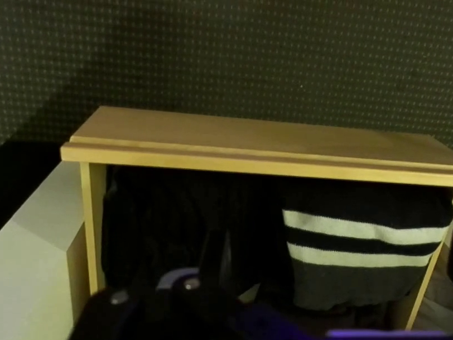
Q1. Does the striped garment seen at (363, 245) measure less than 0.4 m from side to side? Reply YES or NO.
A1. YES

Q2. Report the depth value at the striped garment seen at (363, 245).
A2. approx. 639 mm

